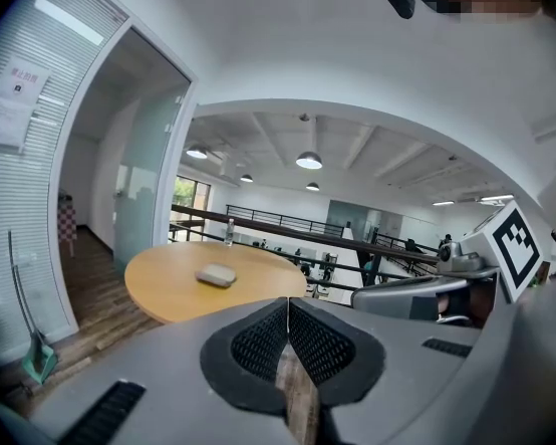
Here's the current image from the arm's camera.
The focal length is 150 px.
Q1. Find out if pixel (368, 148) is farther than 6 metres from the camera
Return a boolean.
A1. False

Q2. quick check: pixel (219, 144) or pixel (385, 215) closer to cam?
A2. pixel (219, 144)

Q3. Is distance camera to pixel (185, 187) smaller than 2.2 metres? Return a boolean.
A3. False

Q4. Need to know the nearer one: pixel (246, 142) or pixel (269, 187).
A4. pixel (246, 142)

Q5. Give the depth of pixel (321, 154) relative to the camera. Use m.
A5. 5.23

